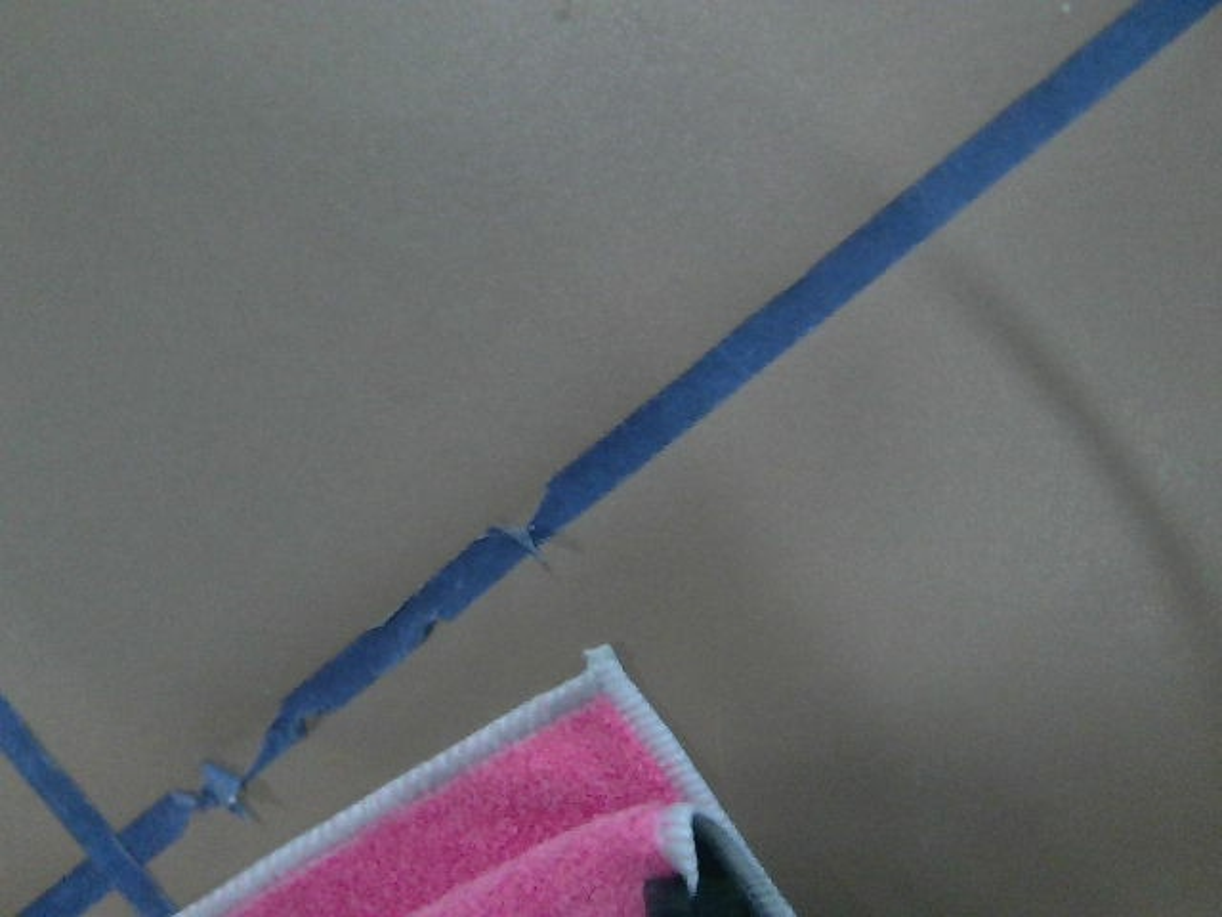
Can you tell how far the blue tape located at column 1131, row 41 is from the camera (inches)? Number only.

6.6

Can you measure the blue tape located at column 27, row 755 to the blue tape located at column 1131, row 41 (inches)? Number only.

11.1

